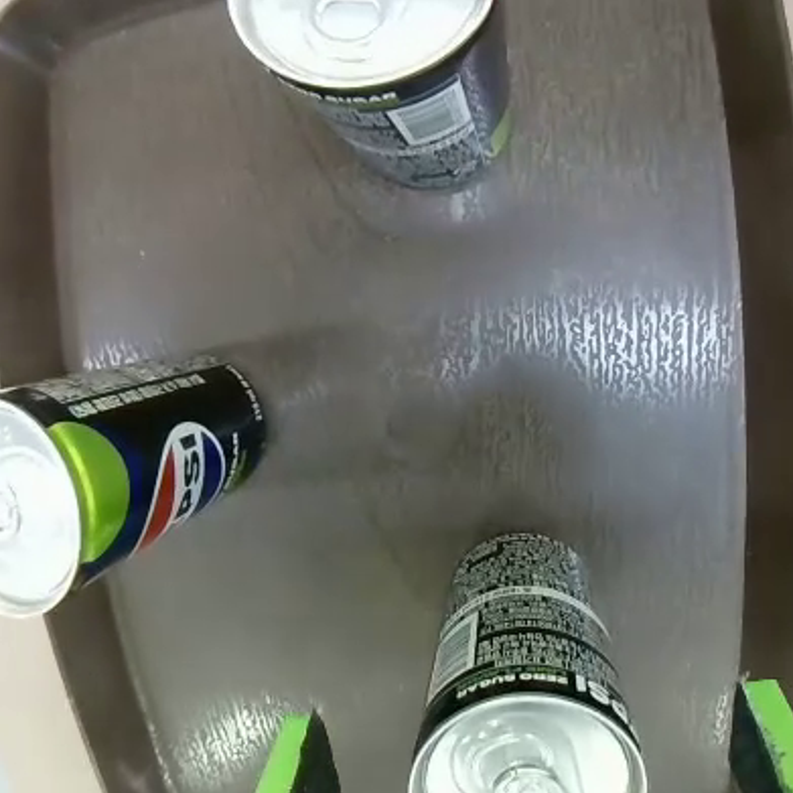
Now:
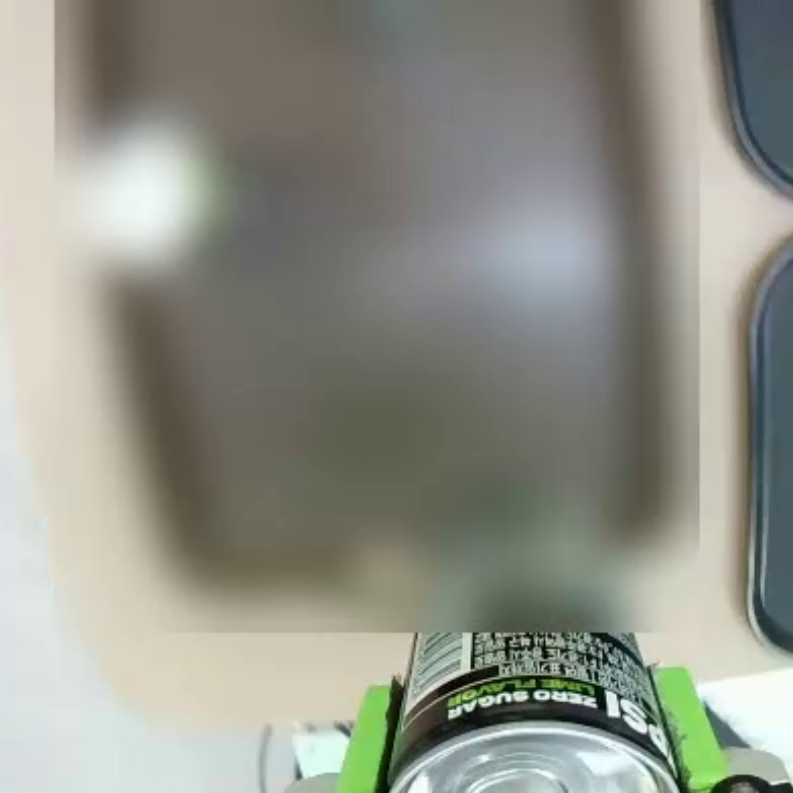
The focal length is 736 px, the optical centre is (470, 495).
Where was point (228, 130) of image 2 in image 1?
[183, 297]
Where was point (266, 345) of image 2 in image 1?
[241, 606]
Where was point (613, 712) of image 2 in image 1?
on the gripper
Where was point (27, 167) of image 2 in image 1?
out of view
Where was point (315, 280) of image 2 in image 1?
[307, 528]
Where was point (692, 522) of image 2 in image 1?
out of view
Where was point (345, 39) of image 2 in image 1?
[357, 163]
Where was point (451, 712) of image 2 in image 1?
on the gripper
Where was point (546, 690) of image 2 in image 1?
on the gripper
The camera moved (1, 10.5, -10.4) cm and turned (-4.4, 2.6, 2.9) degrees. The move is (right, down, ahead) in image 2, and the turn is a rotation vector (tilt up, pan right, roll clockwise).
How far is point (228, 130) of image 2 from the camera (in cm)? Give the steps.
Same point in image 1: (183, 297)
Lens distortion: too large to triangulate
Depth ≈ 33.1 cm
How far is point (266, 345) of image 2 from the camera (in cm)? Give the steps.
Same point in image 1: (241, 606)
Lens distortion: too large to triangulate
Depth ≈ 37.2 cm
